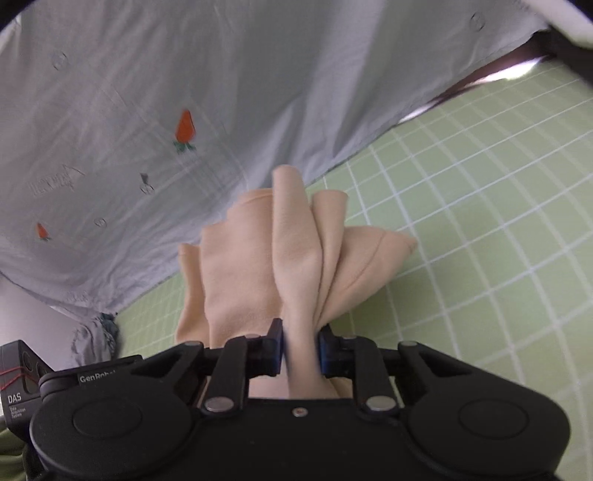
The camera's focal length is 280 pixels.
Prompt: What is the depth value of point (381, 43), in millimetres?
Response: Around 254 millimetres.

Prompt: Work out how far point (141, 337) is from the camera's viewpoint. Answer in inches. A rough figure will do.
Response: Around 18 inches.

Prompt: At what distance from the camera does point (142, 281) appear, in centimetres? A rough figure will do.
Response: Around 57 centimetres.

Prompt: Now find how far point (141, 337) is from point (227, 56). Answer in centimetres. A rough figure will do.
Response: Around 51 centimetres.

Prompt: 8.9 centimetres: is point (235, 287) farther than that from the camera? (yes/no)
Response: Yes.

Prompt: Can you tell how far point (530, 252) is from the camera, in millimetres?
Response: Around 150 millimetres.

